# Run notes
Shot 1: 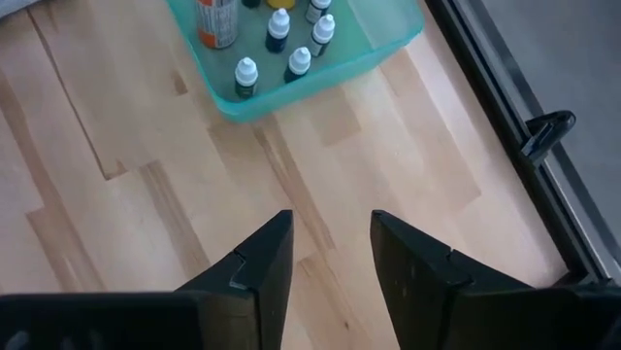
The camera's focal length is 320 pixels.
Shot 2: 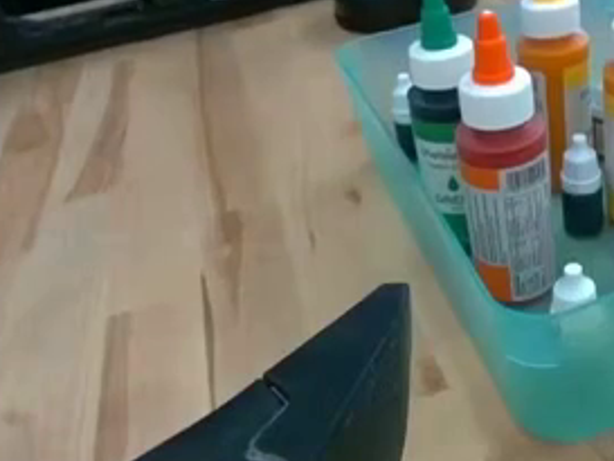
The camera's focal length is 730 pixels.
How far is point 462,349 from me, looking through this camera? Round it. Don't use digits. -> Twenty-nine centimetres.
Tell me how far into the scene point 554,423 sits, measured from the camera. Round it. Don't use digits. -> Twenty-three centimetres.
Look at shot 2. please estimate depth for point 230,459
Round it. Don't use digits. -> Six centimetres.
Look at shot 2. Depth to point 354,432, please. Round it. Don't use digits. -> Seven centimetres.
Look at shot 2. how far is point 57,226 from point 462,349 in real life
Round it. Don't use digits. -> Twenty-seven centimetres.
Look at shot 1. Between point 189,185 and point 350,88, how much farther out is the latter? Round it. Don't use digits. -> Five centimetres.
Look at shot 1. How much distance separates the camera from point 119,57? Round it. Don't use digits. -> Twenty-seven centimetres.
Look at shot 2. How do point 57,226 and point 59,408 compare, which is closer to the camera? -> Point 59,408.
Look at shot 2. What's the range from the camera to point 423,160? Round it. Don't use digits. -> Thirty-two centimetres.
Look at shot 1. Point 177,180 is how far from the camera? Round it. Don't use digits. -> Twenty-six centimetres.
